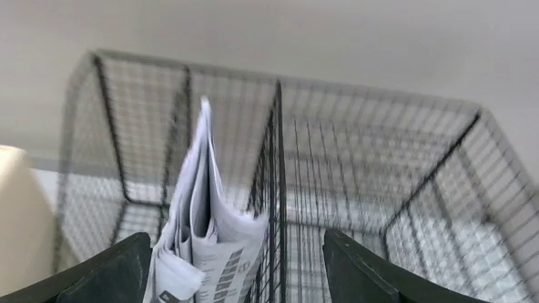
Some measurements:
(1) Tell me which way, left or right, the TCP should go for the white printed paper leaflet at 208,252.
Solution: Left, that's it.
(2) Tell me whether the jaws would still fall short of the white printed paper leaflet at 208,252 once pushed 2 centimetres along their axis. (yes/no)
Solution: Yes.
